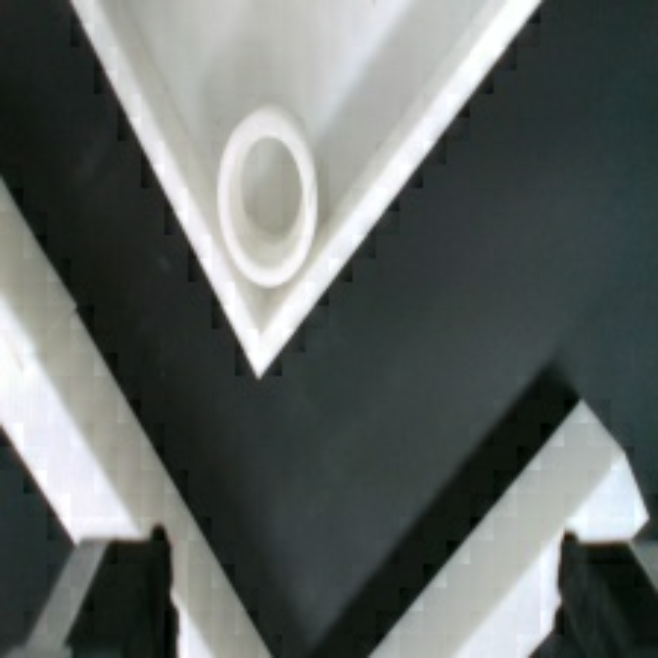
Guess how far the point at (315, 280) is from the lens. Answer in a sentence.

It's roughly 6.5 inches from the lens.

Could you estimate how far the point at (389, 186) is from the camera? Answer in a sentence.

The point at (389, 186) sits about 6.2 inches away.

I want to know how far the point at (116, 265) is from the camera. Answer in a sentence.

I'd say 7.2 inches.

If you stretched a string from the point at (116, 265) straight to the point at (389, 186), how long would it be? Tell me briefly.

Roughly 4.2 inches in a straight line.

